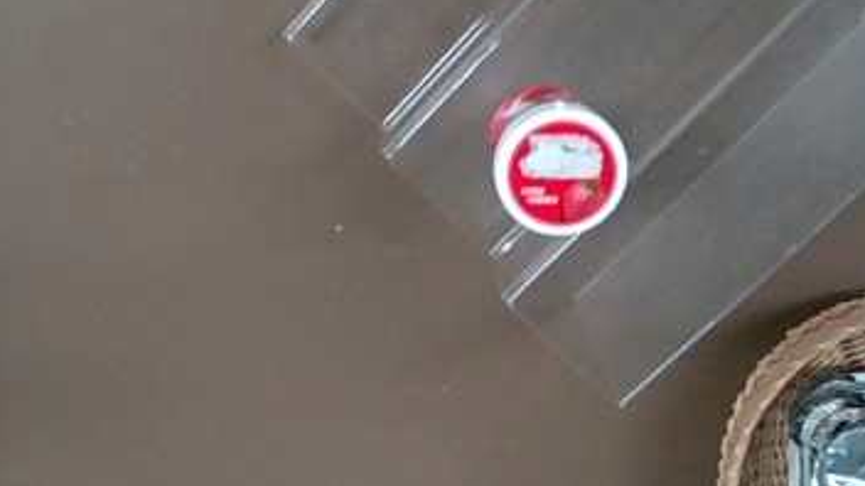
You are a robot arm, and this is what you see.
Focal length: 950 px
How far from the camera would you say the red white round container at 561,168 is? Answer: 38.8 cm
